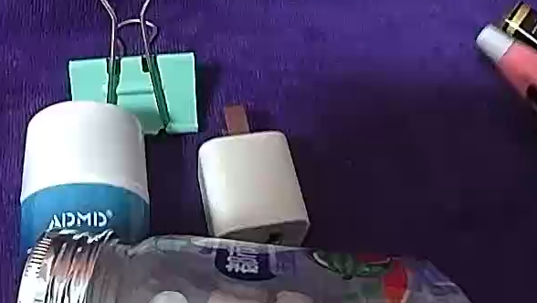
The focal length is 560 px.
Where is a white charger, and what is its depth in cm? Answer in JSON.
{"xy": [250, 193], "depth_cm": 15.1}
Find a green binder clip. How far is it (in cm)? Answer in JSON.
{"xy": [136, 79], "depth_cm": 17.9}
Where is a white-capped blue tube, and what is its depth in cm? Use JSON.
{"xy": [83, 170], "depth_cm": 14.2}
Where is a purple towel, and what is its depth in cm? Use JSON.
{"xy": [332, 42], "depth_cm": 21.5}
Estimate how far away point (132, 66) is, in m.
0.18
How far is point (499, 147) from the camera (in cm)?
19.7
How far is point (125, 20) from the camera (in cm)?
20.9
